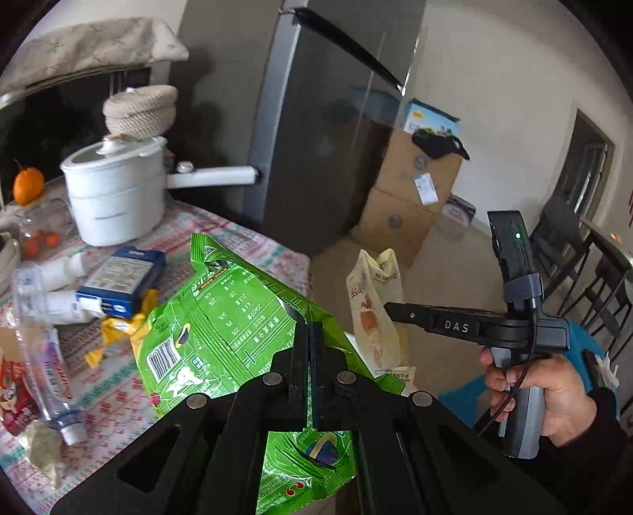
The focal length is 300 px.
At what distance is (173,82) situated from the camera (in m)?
0.59

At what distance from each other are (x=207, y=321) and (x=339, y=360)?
0.314ft

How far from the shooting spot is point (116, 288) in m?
0.23

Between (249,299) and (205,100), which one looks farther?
(205,100)

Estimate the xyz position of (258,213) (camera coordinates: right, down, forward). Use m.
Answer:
(-0.130, -0.138, 0.602)

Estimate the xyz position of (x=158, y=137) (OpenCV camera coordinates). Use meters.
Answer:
(-0.324, -0.280, 0.397)

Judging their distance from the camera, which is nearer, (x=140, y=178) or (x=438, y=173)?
(x=140, y=178)

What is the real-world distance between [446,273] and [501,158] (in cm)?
192.0

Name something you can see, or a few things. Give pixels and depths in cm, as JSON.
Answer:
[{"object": "green snack bag", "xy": [222, 317], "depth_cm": 14.0}]

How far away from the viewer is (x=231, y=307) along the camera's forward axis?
14.1 centimetres

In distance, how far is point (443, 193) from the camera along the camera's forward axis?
0.95 meters

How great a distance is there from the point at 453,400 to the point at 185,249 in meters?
0.77

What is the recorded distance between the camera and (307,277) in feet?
1.36

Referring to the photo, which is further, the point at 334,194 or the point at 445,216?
the point at 445,216

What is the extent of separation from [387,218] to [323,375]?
1.13 m

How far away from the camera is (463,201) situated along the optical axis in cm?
209.8

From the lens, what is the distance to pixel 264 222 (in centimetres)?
61.0

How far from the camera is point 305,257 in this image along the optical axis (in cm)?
44.0
